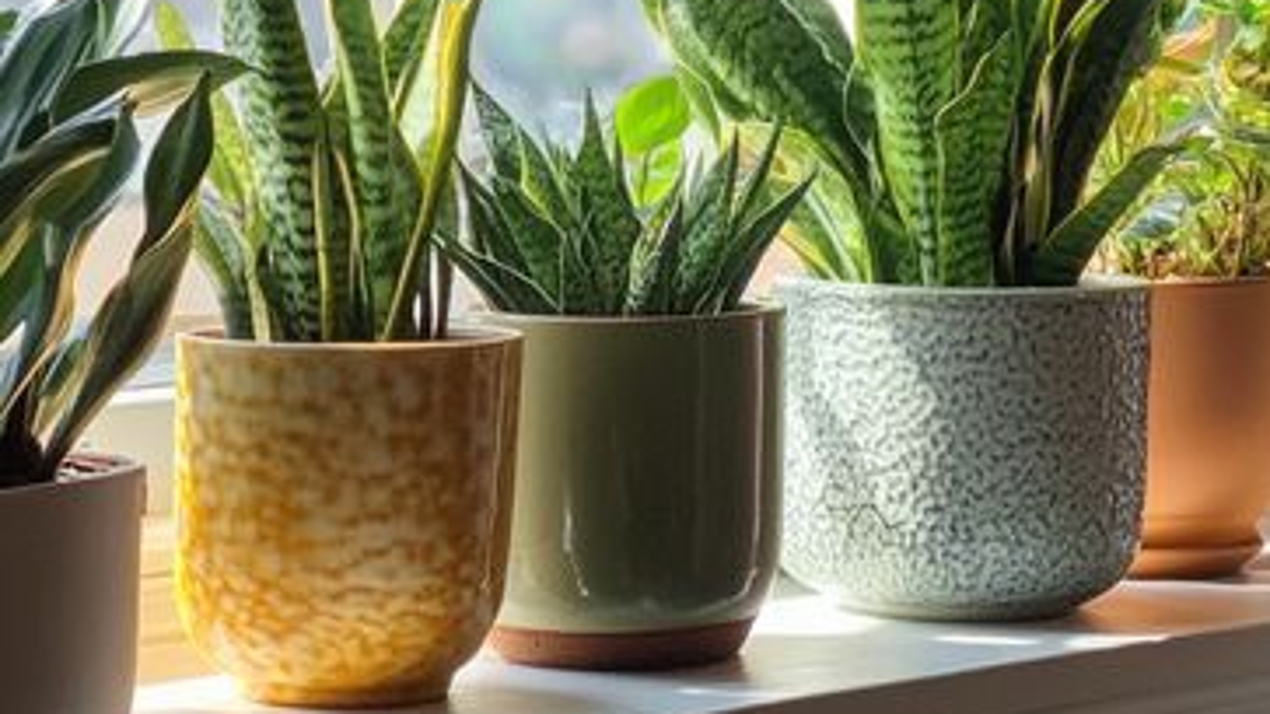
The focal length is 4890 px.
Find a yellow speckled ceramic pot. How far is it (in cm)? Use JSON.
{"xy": [344, 512], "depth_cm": 185.9}
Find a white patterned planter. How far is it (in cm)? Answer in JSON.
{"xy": [963, 446], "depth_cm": 205.5}
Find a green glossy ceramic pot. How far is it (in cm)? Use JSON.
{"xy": [645, 488], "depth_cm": 195.8}
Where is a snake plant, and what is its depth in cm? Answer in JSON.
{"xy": [376, 96], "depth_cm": 190.0}
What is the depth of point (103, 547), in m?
1.745
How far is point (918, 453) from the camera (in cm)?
205.9
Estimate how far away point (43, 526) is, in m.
1.720
